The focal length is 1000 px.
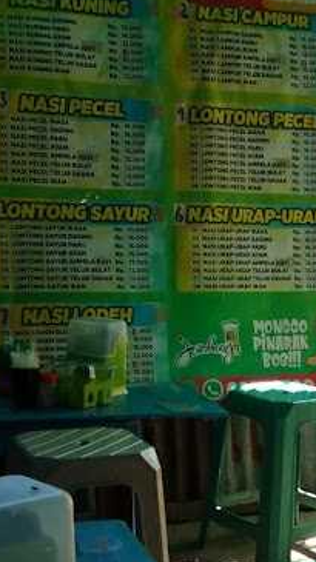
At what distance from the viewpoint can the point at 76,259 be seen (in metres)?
4.52

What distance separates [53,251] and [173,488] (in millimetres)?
1306

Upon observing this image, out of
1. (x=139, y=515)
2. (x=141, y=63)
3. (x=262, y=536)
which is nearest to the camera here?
(x=139, y=515)

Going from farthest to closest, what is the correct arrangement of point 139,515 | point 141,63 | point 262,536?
point 141,63, point 262,536, point 139,515

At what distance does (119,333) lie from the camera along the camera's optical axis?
3.59m

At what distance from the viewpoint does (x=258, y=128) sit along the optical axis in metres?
4.81

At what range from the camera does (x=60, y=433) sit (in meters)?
3.26

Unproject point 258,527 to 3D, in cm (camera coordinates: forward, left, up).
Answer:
(398, -40, -99)

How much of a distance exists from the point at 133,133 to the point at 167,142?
17 centimetres

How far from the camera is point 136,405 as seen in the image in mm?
3484

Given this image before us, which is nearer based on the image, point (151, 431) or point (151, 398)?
point (151, 398)

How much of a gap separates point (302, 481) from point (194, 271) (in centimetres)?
122

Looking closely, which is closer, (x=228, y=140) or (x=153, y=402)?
(x=153, y=402)

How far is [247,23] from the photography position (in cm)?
478

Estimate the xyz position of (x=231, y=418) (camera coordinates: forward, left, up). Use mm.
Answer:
(4878, -364, -675)

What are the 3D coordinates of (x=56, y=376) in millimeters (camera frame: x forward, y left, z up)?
(3529, 356, -338)

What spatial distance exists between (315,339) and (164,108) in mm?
1344

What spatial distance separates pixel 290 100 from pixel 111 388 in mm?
1980

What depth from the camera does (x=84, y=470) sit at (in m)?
3.01

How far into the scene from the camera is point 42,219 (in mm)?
4459

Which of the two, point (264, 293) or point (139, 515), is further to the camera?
point (264, 293)

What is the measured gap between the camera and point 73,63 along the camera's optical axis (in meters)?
4.50

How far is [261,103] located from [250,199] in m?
0.46
